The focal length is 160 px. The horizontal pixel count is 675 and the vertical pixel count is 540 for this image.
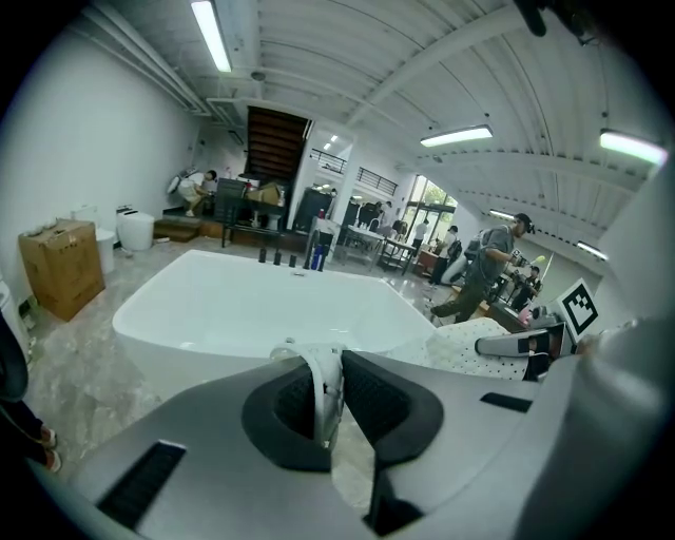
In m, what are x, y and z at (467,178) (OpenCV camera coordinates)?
(3.454, -2.429, 3.206)

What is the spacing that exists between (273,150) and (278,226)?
2.304 m

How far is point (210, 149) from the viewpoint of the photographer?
9.567 feet

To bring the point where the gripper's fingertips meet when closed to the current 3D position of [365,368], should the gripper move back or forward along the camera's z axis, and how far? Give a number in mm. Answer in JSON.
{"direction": "back", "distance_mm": 30}

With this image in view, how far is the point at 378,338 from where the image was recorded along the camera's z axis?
108.0cm

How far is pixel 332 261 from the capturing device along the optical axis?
3411 mm

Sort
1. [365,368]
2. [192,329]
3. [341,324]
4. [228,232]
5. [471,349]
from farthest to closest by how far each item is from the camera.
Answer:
[228,232] > [341,324] > [192,329] > [471,349] > [365,368]

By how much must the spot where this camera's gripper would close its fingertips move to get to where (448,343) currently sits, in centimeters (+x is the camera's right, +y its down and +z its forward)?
(17.0, 6.4, 10.3)

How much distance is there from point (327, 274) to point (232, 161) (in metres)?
4.870

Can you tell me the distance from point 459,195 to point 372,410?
6.259 m

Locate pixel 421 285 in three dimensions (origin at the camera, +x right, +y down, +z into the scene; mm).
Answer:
(2104, 386, 3745)

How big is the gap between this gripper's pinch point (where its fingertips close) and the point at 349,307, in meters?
1.106

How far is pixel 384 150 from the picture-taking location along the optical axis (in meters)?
3.263

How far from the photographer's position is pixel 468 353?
0.197m

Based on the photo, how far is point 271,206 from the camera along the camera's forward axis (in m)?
2.554

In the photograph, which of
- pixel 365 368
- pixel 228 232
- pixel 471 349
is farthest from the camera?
pixel 228 232

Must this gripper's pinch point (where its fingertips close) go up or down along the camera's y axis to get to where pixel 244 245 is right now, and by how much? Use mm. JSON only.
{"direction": "up", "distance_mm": 539}

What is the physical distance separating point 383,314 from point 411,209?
14.513 feet

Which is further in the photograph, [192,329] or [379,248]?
[379,248]

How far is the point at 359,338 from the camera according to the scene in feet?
3.824

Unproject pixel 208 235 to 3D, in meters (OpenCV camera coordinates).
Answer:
(-2.543, -0.676, 2.614)

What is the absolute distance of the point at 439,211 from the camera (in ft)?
14.672

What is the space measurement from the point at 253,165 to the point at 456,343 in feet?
17.349

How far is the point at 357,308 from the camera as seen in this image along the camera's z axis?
1.214 m

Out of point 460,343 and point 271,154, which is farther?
point 271,154

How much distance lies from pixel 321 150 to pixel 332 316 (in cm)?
395.9
